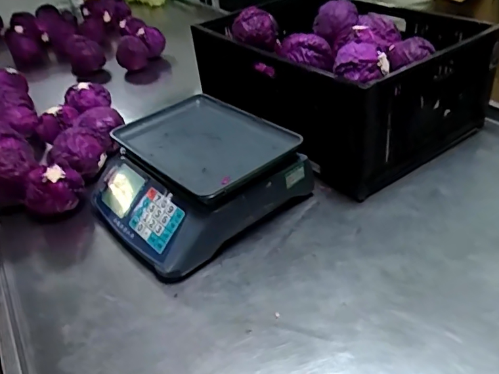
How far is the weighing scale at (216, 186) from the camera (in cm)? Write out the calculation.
Edges: (129, 247), (300, 134)
Actual size: about 40.7 cm
Apparent size = sqrt((300 - 129)^2 + (247 - 134)^2) = 205 px
Focal length: about 450 px
Distance = focal length * actual size / apparent size = 450 * 40.7 / 205 = 89.3 cm
